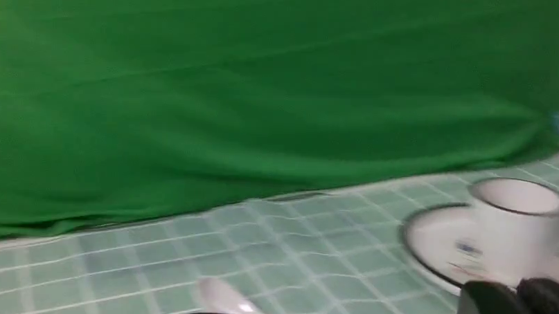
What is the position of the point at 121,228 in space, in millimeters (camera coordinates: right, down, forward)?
(-165, 75, 649)

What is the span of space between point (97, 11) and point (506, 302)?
1.821ft

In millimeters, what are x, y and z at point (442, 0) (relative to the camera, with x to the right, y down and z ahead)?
(193, -186, 753)

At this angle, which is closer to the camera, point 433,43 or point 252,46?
point 252,46

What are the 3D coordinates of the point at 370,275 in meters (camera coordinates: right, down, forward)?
(0.084, 0.110, 0.578)

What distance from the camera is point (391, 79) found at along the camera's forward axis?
75.8cm

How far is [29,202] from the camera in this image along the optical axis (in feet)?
2.051

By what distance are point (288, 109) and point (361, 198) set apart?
0.444ft

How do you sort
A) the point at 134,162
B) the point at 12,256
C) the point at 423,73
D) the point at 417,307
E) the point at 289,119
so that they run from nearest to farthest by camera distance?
1. the point at 417,307
2. the point at 12,256
3. the point at 134,162
4. the point at 289,119
5. the point at 423,73

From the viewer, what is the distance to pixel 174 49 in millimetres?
634

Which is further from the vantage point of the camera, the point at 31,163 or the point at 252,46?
the point at 252,46

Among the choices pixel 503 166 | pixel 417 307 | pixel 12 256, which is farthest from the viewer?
pixel 503 166

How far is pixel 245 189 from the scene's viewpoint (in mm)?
714

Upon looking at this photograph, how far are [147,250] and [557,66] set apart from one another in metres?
0.605

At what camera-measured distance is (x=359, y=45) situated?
2.374ft

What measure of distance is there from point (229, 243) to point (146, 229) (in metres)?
0.092

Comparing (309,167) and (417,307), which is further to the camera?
(309,167)

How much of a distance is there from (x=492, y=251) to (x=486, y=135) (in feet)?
1.067

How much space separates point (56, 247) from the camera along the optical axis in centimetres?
61.0

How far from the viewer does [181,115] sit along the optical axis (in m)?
0.656

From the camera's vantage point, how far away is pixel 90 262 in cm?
58.6

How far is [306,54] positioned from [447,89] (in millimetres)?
209

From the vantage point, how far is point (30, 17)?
0.571 meters
